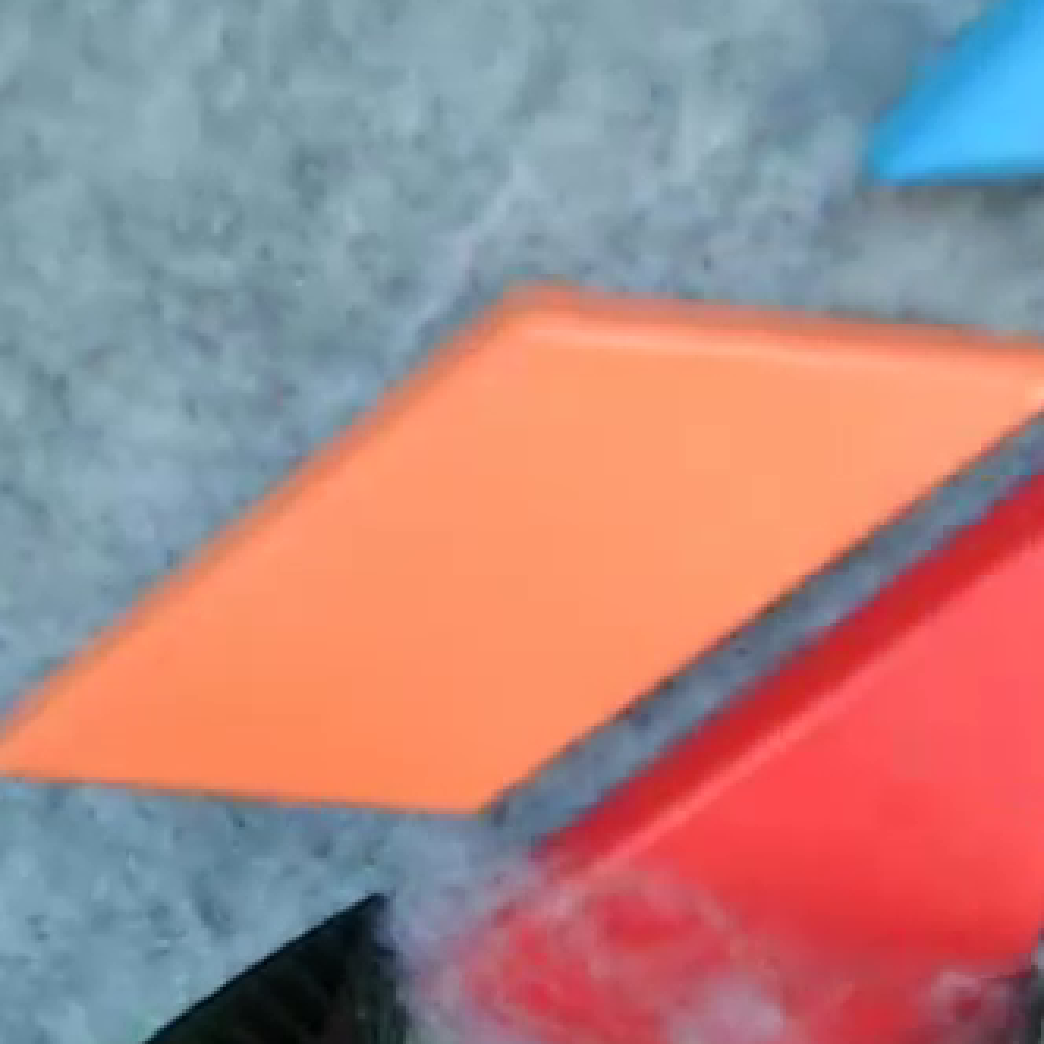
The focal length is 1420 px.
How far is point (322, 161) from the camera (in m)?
0.087
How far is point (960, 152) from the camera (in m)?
0.079
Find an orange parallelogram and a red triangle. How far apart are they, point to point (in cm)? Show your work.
Orange parallelogram: pixel (545, 555), depth: about 8.9 cm
Red triangle: pixel (888, 759), depth: about 10.0 cm
Offset in the image plane: about 2.8 cm
Depth offset = 10.0 - 8.9 = 1.1 cm
Total distance = sqrt(offset in the image plane^2 + depth offset^2) = sqrt(2.8^2 + 1.1^2) = 3.0 cm
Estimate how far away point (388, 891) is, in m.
0.113
